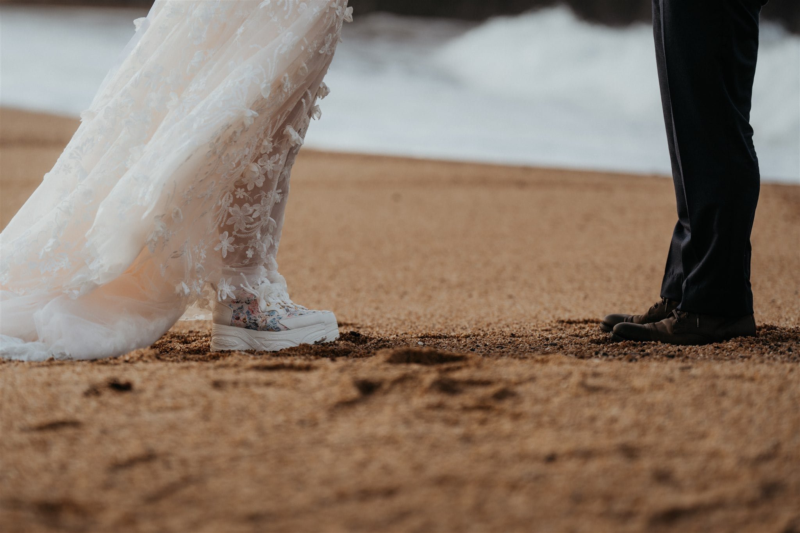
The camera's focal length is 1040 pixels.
Operator: What's the distance from my viewpoint to the floral patterned sneaker at pixel x=267, y=319, in m? Answer in JSON.
Robot: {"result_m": 2.13}
Operator: What's the camera depth reading for the white platform sole at pixel x=270, y=337, in m? Answer in JSON.
Robot: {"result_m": 2.12}
Operator: What's the z-distance of the brown leather shoe at pixel x=686, y=328 from the camera, in m? Answer in JSON.
Robot: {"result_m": 2.18}
